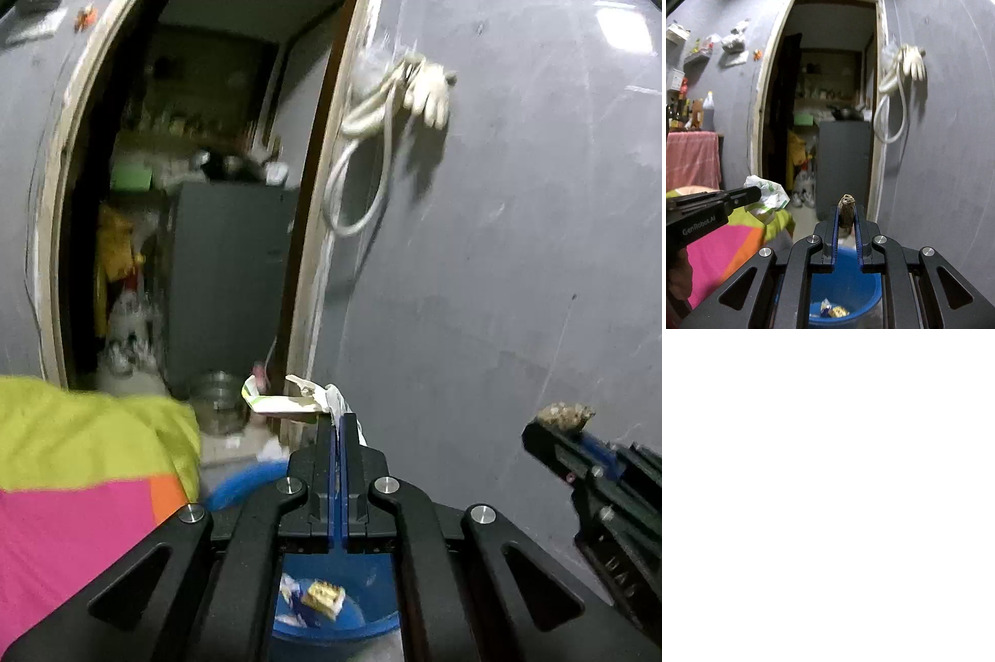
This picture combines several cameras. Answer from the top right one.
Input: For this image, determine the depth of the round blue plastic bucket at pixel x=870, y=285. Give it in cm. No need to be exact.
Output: It's roughly 29 cm from the lens.
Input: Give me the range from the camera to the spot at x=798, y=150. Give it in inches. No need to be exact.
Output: It's roughly 70 in from the lens.
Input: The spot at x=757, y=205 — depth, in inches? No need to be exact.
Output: Around 7 in.
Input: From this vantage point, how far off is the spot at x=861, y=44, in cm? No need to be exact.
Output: The spot at x=861, y=44 sits about 168 cm away.
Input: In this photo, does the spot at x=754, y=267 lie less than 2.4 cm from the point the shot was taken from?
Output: No
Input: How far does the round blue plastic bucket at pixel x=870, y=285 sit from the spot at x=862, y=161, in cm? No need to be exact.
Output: 100 cm or so.
